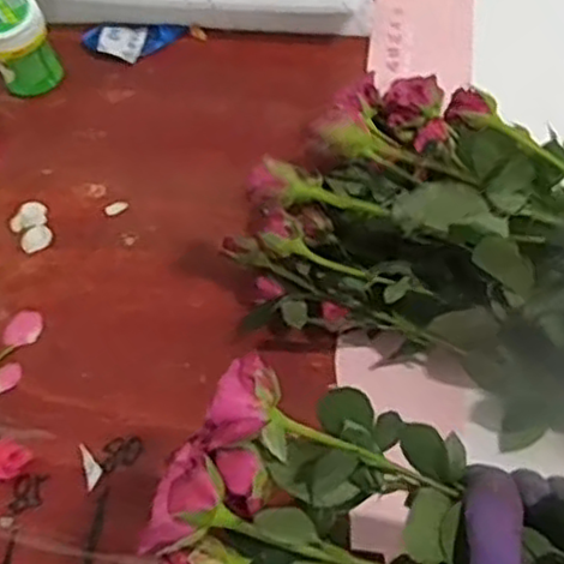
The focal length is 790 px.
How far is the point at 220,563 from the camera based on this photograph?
373 mm

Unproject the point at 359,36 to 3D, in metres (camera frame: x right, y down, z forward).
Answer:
(0.073, -0.232, 0.724)

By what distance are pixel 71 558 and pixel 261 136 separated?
0.342 meters

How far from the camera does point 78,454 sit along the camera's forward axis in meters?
0.589

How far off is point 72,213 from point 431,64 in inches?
13.28

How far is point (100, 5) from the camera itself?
0.720 m

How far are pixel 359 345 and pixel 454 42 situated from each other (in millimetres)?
310

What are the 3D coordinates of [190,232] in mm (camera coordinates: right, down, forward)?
(-70, -42, 649)

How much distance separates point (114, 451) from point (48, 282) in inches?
5.60

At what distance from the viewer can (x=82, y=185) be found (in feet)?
2.219

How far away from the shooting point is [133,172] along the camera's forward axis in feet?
2.217

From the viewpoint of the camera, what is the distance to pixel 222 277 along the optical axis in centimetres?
63.6

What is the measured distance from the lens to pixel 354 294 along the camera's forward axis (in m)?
0.573

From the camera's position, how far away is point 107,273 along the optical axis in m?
0.642

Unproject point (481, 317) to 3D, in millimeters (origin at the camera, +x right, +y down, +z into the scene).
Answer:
(137, 23, 533)

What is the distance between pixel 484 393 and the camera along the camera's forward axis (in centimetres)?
58.8

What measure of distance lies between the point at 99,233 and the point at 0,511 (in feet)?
0.684

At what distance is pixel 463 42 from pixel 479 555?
0.501m
